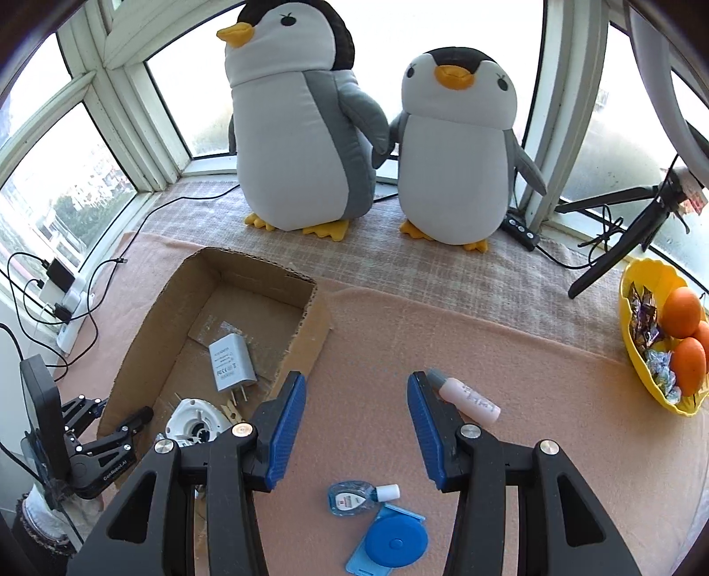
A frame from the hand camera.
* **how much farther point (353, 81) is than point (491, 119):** 4.3 cm
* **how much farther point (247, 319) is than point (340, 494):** 9.7 cm
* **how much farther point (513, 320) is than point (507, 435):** 5.2 cm
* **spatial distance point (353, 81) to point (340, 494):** 37.1 cm
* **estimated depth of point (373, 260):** 29.9 cm
